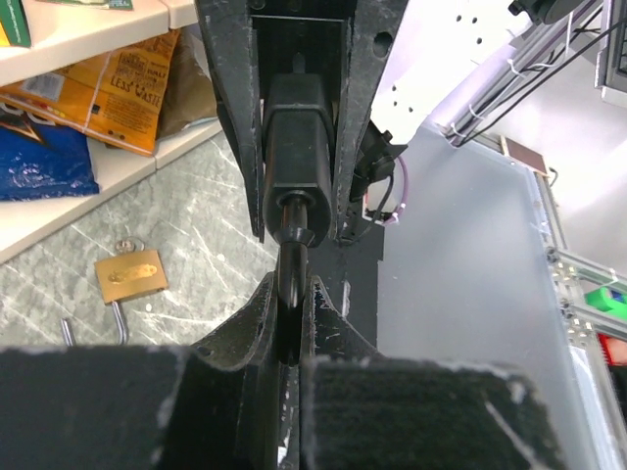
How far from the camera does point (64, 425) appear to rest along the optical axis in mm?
31

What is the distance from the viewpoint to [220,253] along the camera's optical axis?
49.6 cm

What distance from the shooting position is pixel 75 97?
0.44 m

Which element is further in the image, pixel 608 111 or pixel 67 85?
pixel 608 111

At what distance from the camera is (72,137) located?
0.44 metres

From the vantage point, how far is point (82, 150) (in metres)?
0.44

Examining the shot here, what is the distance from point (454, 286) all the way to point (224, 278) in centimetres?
37.1

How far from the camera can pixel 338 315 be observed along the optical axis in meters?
0.10

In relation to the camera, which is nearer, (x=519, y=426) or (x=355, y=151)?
(x=519, y=426)

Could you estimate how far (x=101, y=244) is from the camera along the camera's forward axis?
44.3 cm

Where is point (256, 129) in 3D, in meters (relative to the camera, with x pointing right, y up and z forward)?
(-0.021, 0.041, 0.147)

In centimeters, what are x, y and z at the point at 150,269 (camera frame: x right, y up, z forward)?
(-18.4, -3.7, 43.4)

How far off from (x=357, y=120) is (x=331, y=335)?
0.301 feet

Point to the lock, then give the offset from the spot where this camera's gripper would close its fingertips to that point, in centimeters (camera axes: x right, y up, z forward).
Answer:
(131, 275), offset (-19.4, -2.5, 27.4)

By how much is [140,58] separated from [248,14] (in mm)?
458

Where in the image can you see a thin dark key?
(291, 283)

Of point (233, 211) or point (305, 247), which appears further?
point (233, 211)

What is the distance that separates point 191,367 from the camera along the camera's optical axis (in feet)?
0.12

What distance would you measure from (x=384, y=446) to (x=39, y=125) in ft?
1.70
